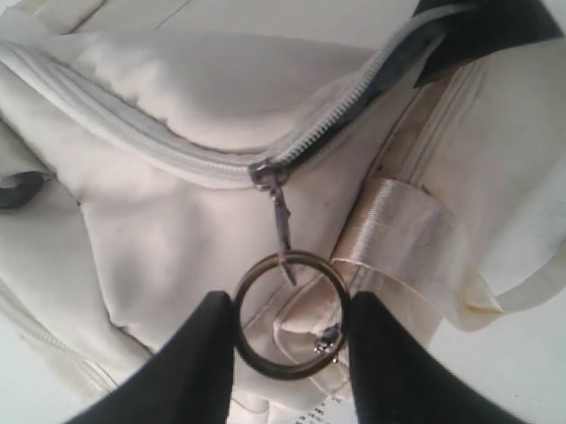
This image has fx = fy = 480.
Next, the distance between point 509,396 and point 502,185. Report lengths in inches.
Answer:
5.3 inches.
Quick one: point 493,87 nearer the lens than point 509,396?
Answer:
Yes.
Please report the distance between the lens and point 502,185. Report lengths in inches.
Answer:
10.5 inches.
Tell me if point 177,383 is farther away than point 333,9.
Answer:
No.
